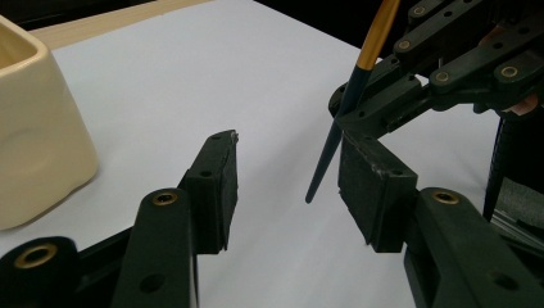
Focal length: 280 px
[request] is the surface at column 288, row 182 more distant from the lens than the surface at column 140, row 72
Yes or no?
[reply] no
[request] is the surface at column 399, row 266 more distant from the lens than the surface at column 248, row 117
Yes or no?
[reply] no
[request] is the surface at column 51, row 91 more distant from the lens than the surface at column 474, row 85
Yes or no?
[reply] yes
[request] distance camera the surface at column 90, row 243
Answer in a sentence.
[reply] The image puts the surface at column 90, row 243 at a depth of 198 millimetres.
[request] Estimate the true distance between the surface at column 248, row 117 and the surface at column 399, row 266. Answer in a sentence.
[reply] The surface at column 248, row 117 and the surface at column 399, row 266 sit about 206 millimetres from each other.
